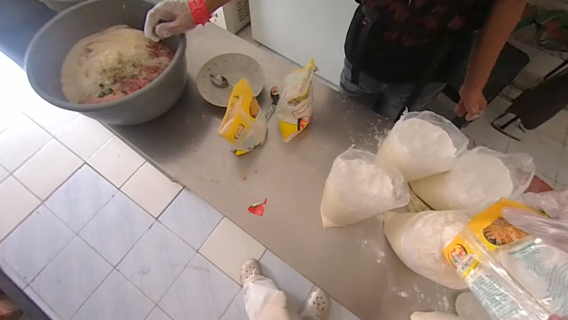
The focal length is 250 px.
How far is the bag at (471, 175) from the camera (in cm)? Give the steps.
Edge pixels: (420, 199), (532, 157)
Physical size ≈ 26.5 cm
Size in the image = √((532 − 420)² + (199 − 157)²) = 120 px
Distance from the camera = focal length × physical size ÷ size in the image = 250 × 26.5 ÷ 120 = 55.2 cm
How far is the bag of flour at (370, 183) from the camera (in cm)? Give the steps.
Edge pixels: (322, 195), (409, 195)
Physical size ≈ 20.0 cm
Size in the image = 409 − 322 = 87 px
Distance from the camera = focal length × physical size ÷ size in the image = 250 × 20.0 ÷ 87 = 57.5 cm
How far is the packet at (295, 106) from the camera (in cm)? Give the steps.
Edge pixels: (314, 59), (285, 142)
Physical size ≈ 23.6 cm
Size in the image = √((314 − 285)² + (142 − 59)²) = 88 px
Distance from the camera = focal length × physical size ÷ size in the image = 250 × 23.6 ÷ 88 = 67.0 cm
